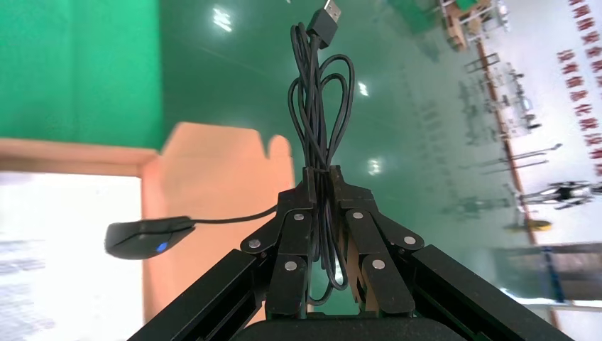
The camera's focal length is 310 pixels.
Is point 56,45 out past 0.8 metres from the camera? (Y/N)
N.

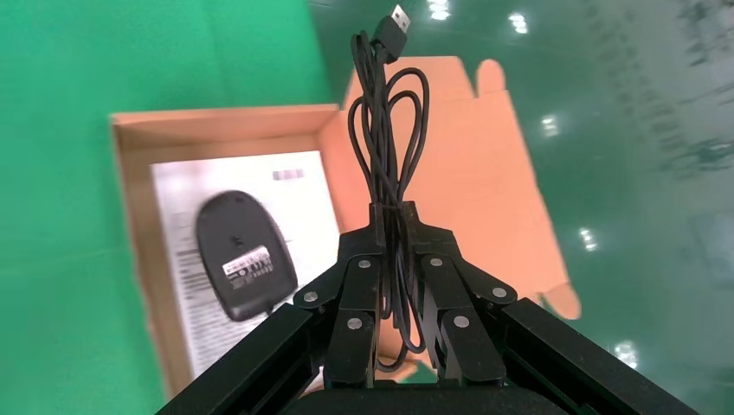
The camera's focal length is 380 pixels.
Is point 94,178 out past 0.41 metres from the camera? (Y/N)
N.

